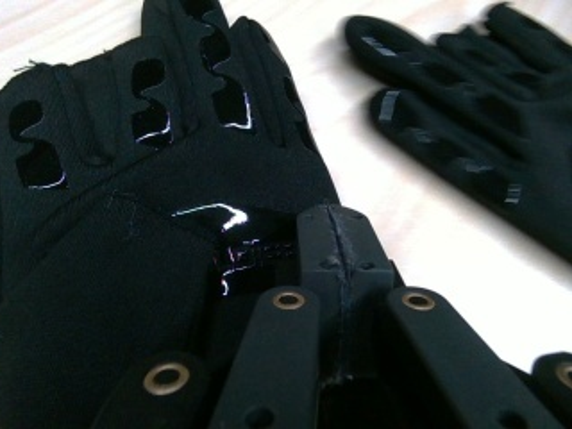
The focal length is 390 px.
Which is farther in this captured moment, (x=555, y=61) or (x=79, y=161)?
(x=555, y=61)

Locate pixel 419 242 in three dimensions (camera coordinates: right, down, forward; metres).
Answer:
(0.043, 0.009, 0.125)

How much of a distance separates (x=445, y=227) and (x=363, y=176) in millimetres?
33

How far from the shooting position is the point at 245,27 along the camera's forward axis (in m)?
0.142

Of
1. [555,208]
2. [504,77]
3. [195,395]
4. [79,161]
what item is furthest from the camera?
[504,77]

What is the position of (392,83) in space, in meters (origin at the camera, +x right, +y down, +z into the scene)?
(0.041, -0.050, 0.148)

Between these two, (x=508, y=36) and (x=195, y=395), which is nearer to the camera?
(x=195, y=395)

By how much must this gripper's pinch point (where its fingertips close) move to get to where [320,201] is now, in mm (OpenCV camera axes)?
(-3, -11, -12)

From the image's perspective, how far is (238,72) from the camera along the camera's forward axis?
11.7 cm

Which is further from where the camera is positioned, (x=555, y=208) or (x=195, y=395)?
(x=555, y=208)

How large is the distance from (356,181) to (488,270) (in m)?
0.052

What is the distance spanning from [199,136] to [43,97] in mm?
43

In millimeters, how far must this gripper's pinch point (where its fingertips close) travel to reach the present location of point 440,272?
39

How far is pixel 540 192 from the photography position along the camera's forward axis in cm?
12.0

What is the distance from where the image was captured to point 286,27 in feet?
0.523

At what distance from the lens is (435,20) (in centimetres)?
17.3

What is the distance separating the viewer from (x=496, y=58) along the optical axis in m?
0.148

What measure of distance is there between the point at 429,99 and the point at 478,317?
0.076m

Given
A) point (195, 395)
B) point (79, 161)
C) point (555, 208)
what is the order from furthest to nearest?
1. point (555, 208)
2. point (79, 161)
3. point (195, 395)

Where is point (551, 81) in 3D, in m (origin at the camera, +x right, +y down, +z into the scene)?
(0.099, -0.050, 0.141)

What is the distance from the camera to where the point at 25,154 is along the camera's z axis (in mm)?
96

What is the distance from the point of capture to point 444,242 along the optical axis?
126mm

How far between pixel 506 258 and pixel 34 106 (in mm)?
147

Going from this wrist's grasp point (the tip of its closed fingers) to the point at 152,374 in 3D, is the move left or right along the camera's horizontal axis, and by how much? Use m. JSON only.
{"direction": "left", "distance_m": 0.031}

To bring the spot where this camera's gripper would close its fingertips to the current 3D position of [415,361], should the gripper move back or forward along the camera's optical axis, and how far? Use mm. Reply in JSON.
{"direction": "back", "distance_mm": 55}

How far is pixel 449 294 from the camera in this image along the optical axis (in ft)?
0.389
